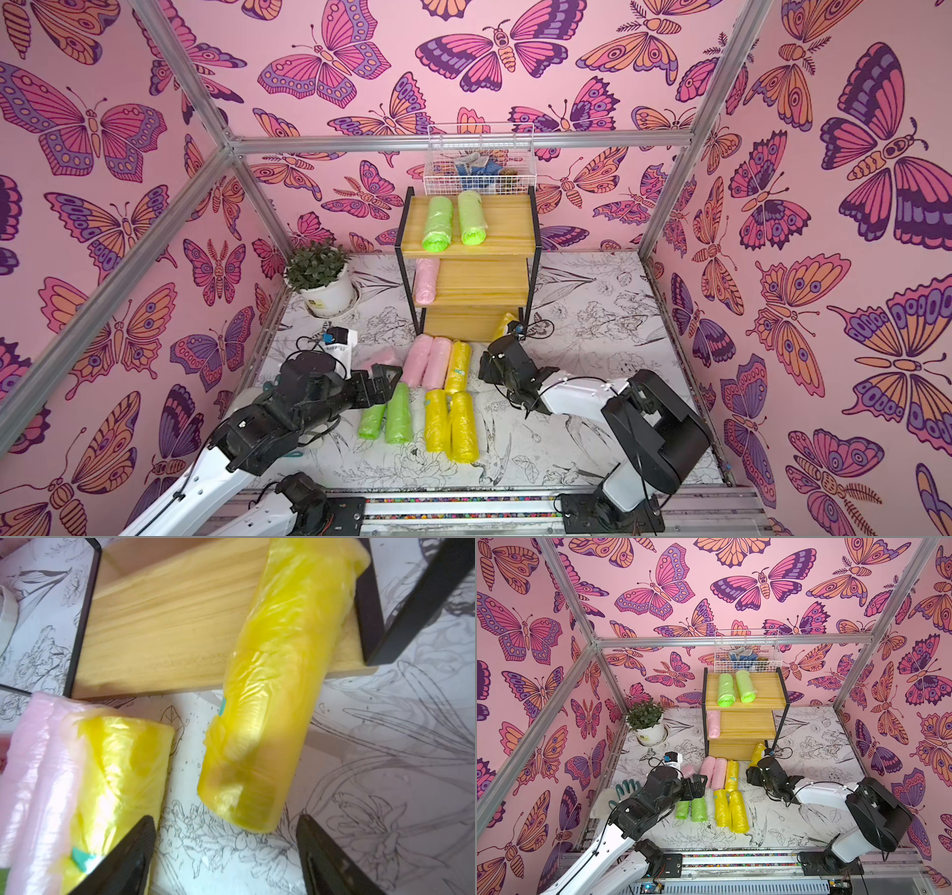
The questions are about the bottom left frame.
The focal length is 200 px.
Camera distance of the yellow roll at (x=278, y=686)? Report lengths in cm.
about 9.9cm
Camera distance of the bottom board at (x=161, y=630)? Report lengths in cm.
about 18.5cm
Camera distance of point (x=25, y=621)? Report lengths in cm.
about 30.3cm
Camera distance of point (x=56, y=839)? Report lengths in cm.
about 13.8cm
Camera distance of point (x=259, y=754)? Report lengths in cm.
about 10.3cm
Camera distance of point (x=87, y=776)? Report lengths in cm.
about 12.7cm
